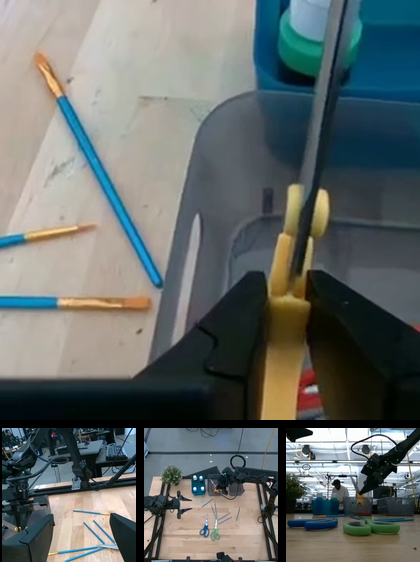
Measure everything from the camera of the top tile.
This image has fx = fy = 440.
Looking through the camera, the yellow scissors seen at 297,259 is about 0.09 meters away.
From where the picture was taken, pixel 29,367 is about 0.20 meters away.
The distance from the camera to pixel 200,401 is 0.03 meters.
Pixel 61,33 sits 0.30 meters from the camera.
